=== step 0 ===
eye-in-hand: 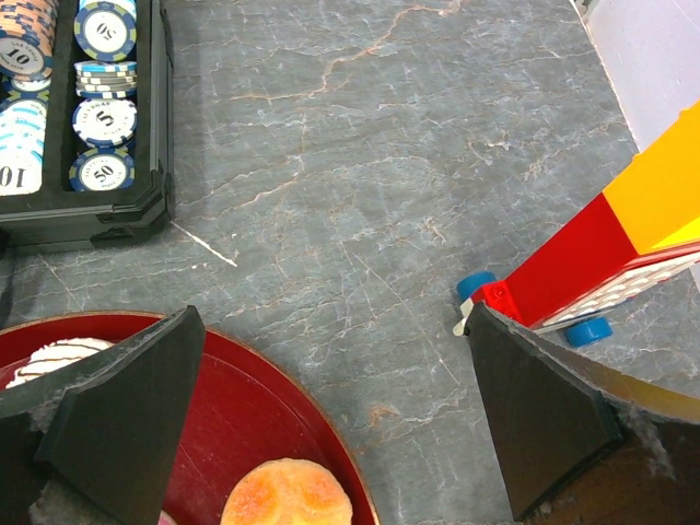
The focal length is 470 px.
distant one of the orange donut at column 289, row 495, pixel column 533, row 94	pixel column 533, row 94
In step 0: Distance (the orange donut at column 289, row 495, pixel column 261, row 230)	0.176 metres
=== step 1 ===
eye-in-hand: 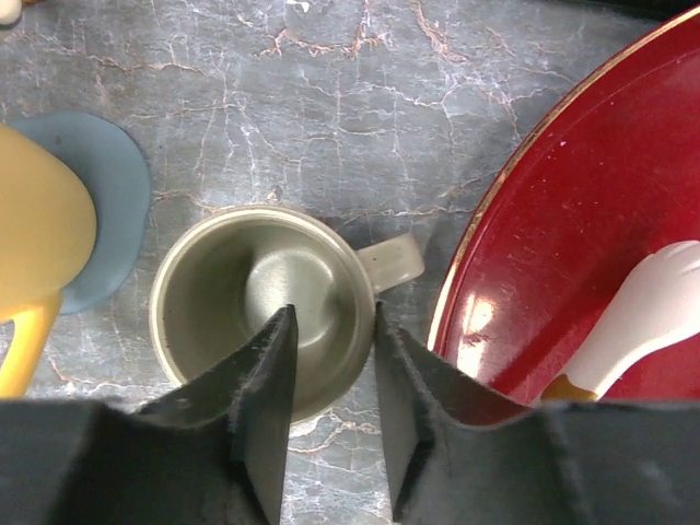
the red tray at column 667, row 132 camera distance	0.174 metres
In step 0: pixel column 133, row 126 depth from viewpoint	0.303 metres
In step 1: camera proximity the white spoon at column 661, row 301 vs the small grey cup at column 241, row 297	the white spoon
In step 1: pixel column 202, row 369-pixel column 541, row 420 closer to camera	pixel column 541, row 420
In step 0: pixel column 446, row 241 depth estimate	0.351 metres
